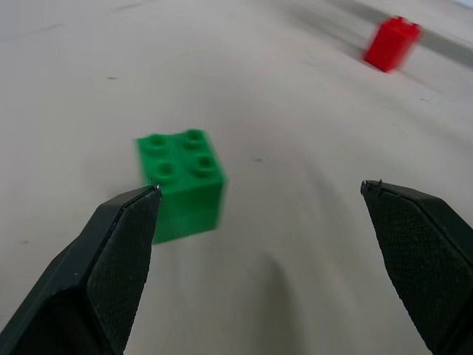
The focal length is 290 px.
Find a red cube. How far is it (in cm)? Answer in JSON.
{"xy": [396, 36], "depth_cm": 27.1}
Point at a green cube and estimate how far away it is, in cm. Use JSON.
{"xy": [179, 162], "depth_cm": 12.4}
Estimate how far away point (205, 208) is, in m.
0.13
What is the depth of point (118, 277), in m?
0.07
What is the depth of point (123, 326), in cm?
6.8
